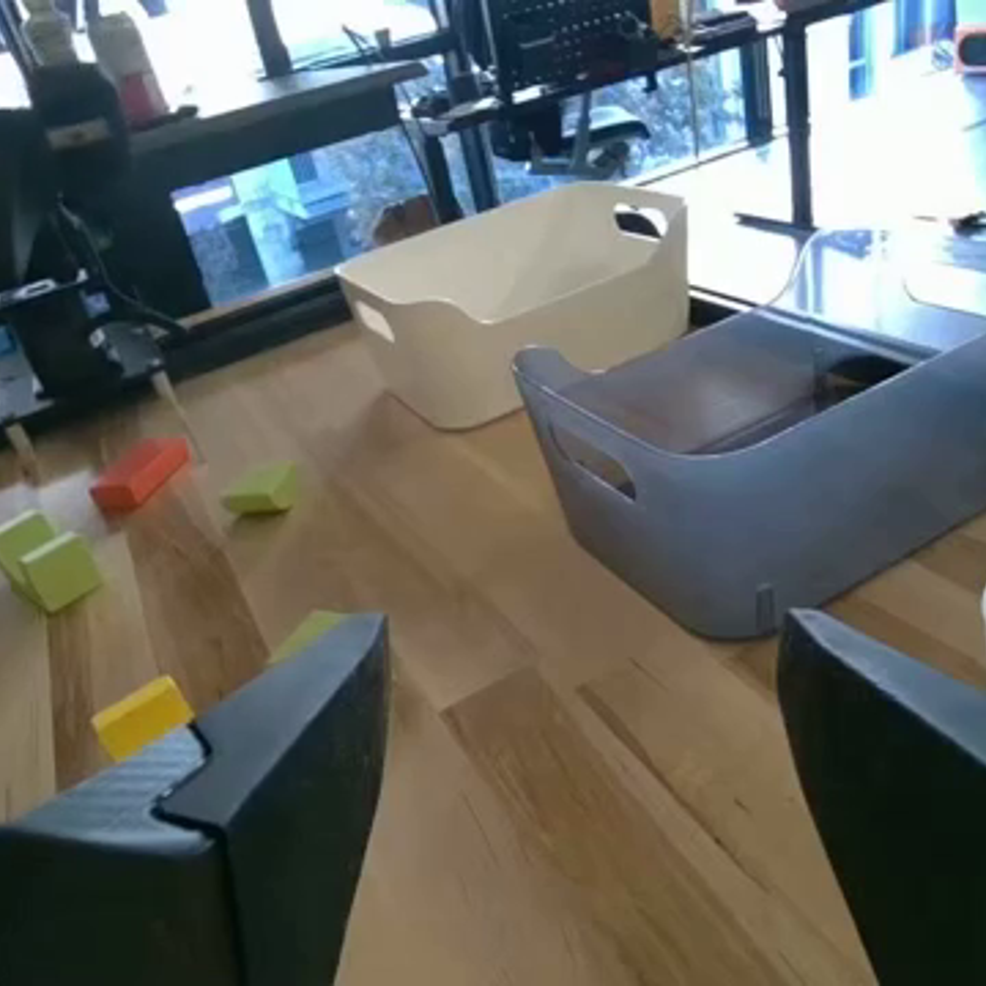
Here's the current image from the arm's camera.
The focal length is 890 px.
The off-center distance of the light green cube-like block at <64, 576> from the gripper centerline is 0.230 m left.
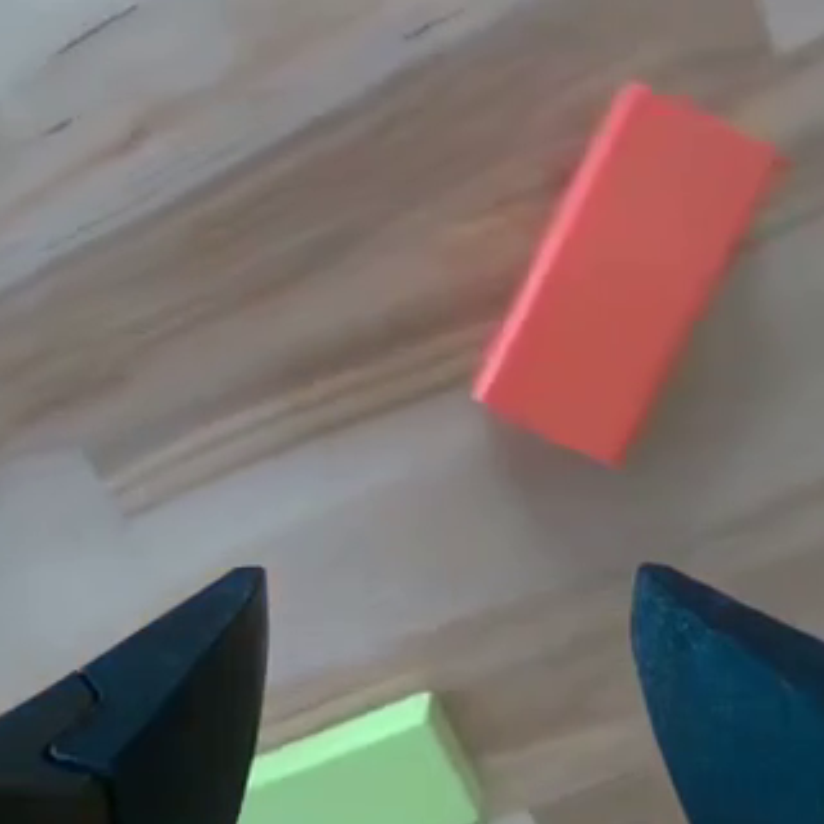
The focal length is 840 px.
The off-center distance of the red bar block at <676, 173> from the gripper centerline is 0.040 m right.
